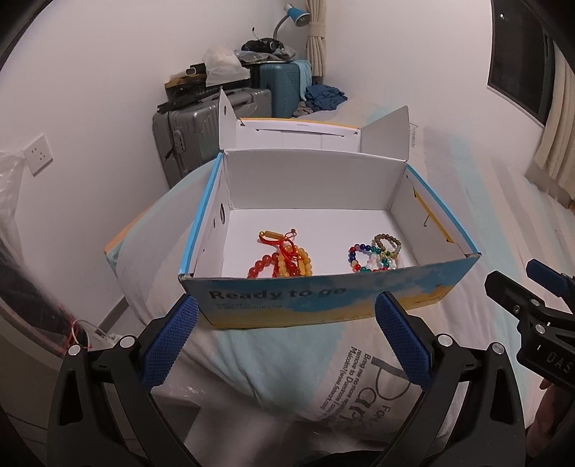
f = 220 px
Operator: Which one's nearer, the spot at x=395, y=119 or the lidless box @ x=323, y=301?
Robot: the lidless box @ x=323, y=301
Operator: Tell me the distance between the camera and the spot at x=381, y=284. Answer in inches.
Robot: 8 inches
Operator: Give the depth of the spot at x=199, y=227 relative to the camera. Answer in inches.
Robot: 8 inches
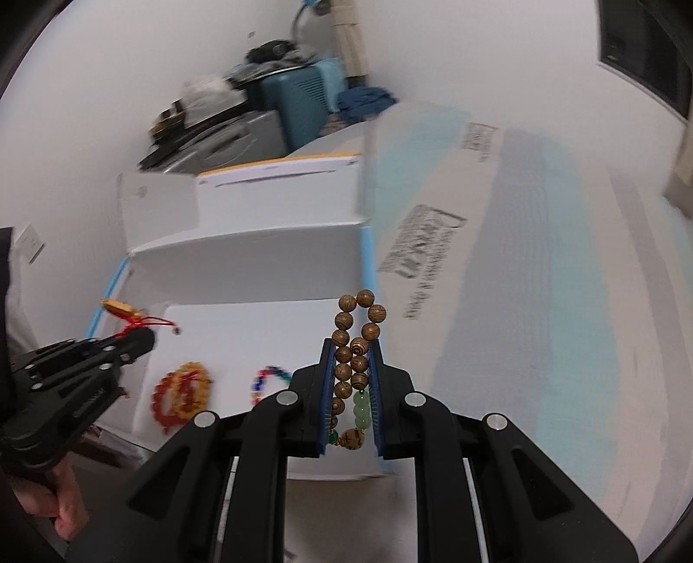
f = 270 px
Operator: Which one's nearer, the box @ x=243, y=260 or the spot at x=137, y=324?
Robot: the spot at x=137, y=324
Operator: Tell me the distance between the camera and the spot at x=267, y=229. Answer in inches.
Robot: 11 inches
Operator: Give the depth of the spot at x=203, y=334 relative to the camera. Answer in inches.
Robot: 13 inches
